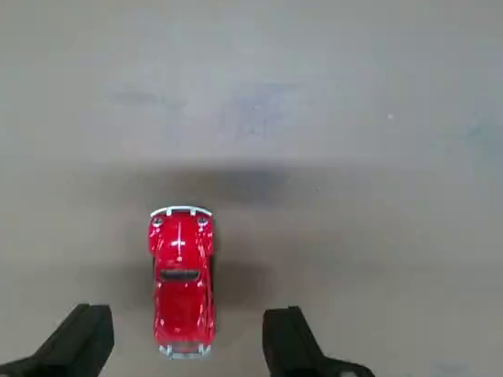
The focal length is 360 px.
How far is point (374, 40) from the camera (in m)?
0.235
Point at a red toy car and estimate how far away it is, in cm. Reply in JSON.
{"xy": [183, 283], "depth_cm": 23.7}
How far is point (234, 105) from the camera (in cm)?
24.5
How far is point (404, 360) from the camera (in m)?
0.277
